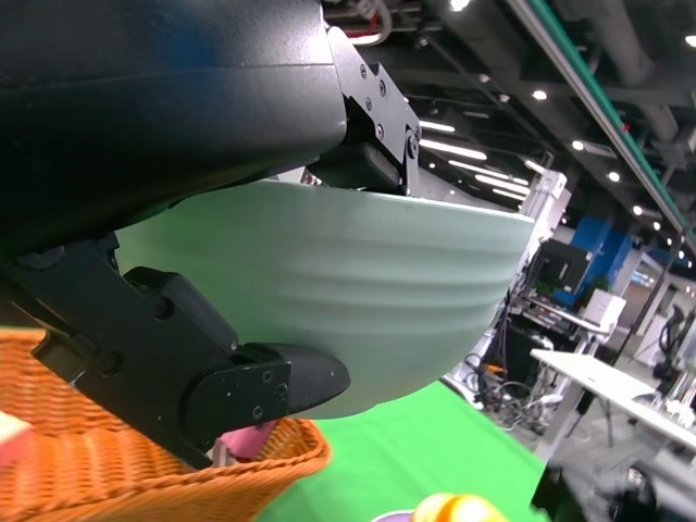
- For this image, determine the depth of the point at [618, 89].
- 164.4 inches
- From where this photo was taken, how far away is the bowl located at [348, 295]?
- 3.9 inches
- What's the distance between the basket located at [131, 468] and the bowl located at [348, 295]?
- 13.5 inches
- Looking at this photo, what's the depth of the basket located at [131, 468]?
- 13.5 inches
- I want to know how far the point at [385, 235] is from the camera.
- 3.8 inches
